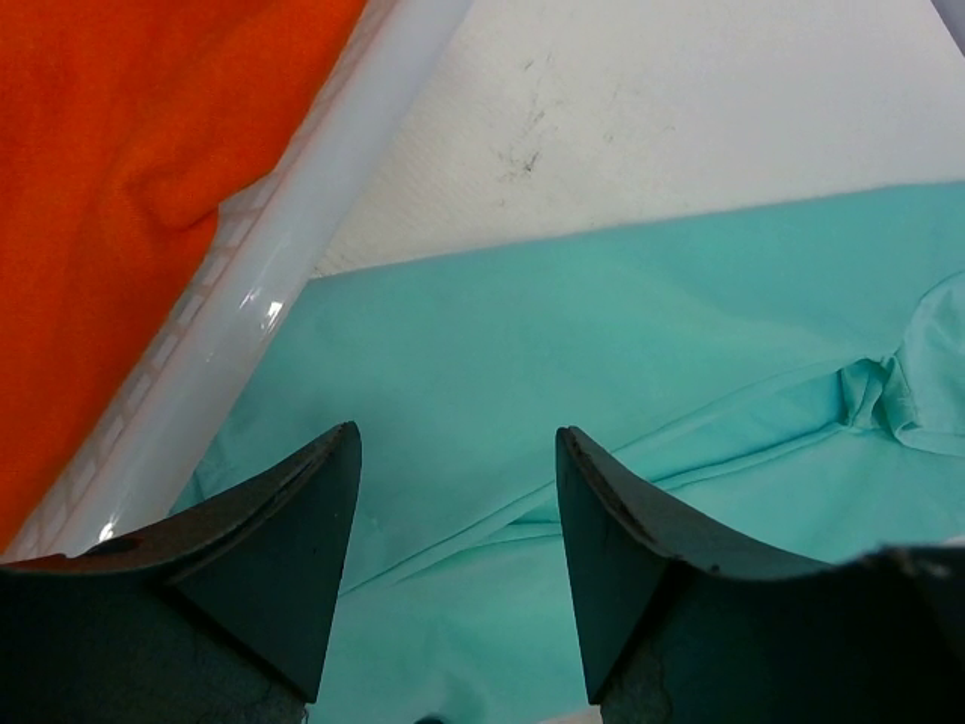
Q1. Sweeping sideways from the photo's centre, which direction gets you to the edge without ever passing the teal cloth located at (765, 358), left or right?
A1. Left.

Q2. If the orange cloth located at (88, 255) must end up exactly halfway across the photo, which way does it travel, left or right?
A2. Right.

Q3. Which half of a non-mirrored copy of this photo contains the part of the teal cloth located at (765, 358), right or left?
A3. Right.

